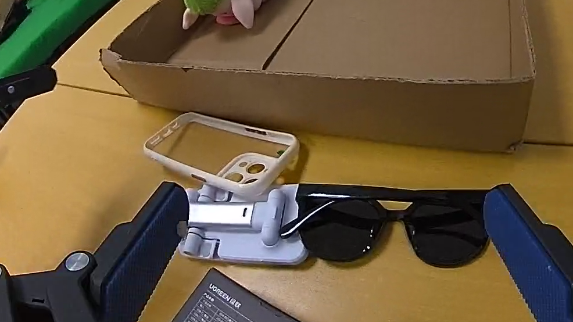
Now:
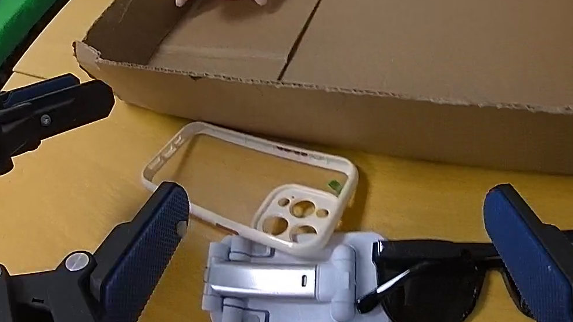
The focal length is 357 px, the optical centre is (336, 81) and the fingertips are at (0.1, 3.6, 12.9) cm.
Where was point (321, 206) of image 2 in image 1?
[269, 166]
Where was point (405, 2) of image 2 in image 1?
[361, 24]
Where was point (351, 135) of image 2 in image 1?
[299, 116]
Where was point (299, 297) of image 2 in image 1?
[240, 226]
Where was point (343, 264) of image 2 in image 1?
[273, 201]
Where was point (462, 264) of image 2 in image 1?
[364, 207]
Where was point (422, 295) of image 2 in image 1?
[331, 229]
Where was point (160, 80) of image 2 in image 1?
[161, 75]
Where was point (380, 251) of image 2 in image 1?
[301, 193]
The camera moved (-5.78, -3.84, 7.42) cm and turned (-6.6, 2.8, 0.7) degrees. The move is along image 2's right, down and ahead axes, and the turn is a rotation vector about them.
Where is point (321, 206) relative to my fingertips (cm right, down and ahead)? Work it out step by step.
Match in image 1: (269, 166)
Lens distortion: small
Without the rotation = (269, 166) rotated by (6.6, -2.8, -0.7) degrees = (253, 125)
Disparity in y = 125 - 206 = -81 px
Pixels from centre = 125 - 81 = 44 px
Depth = (focal length · move down - pixels from centre · move ahead) / disparity = (357 · (-3.84) - 44 · 7.42) / (-81) = (-1370.88 - 326.48) / (-81) = -1697.36 / (-81) = 21.0 cm
Right of the camera ≈ -0.9 cm
Down from the camera ≈ 7.7 cm
From the fingertips = (right, down, depth) - fingertips = (-0.9, 7.7, 21.0) - (0.1, 3.6, 12.9) = (-1.0, 4.1, 8.1) cm
If I closed now, would that point be between the fingertips? no
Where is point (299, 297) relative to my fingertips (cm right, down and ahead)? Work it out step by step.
Match in image 1: (240, 226)
Lens distortion: too large to triangulate
Depth by eye ≈ 16.2 cm
Right of the camera ≈ -1.9 cm
Down from the camera ≈ 11.3 cm
From the fingertips = (right, down, depth) - fingertips = (-1.9, 11.3, 16.2) - (0.1, 3.6, 12.9) = (-2.0, 7.7, 3.3) cm
If I closed now, would that point be between the fingertips? no
